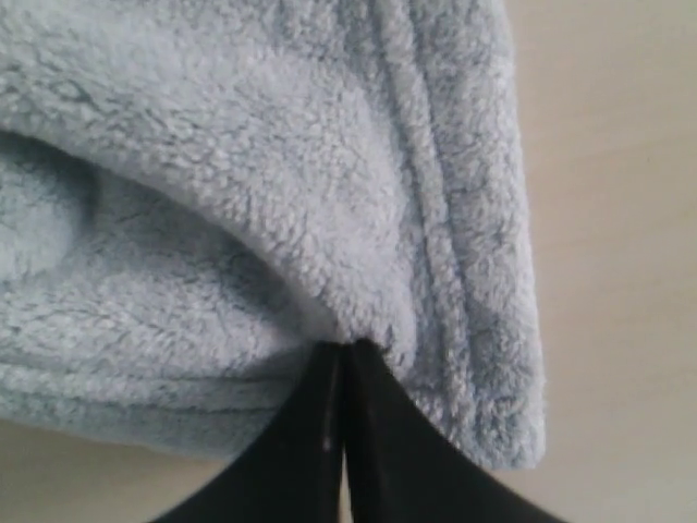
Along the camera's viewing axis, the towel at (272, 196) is 0.099 m out.
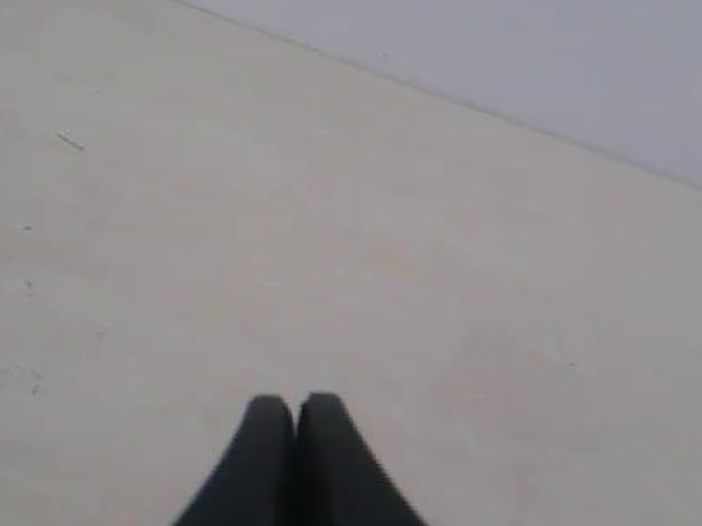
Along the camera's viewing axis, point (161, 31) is 0.594 m out.
